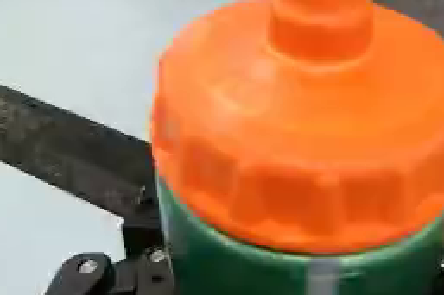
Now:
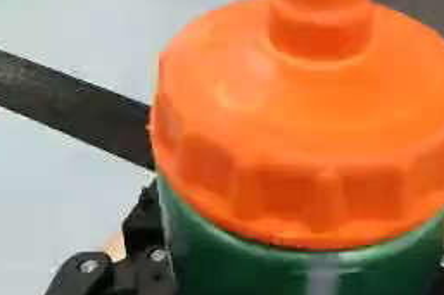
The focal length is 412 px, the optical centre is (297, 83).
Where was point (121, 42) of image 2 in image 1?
[99, 58]
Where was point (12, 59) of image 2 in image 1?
out of view
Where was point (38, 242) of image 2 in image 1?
out of view
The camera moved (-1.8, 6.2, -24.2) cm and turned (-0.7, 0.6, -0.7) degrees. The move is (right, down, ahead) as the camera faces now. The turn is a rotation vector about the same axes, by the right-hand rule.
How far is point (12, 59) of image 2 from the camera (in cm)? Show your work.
Match in image 1: out of view, so can't triangulate
Estimated depth ≈ 187.2 cm
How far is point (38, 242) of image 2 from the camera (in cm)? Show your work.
Match in image 1: out of view, so can't triangulate
Estimated depth ≈ 116.8 cm
